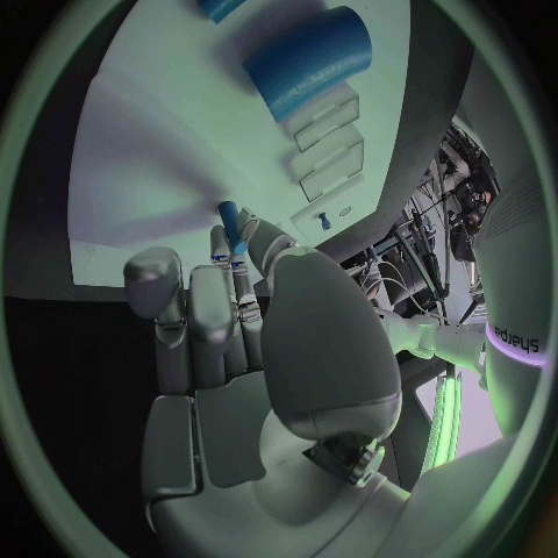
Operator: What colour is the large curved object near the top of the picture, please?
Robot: Blue
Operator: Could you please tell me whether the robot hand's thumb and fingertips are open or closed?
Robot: Closed, pinching an object
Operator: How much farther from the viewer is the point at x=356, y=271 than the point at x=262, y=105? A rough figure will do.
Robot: 64 inches, approximately.
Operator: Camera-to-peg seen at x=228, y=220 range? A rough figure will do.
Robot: Maybe 5 inches.
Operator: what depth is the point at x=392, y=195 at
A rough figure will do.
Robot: Estimated at 10 inches.
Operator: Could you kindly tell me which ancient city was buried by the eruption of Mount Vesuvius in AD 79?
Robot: The Roman city of Pompeii was buried by that eruption.
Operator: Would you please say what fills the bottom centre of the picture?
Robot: It is a grey robotic hand with jointed fingers and a large thumb.
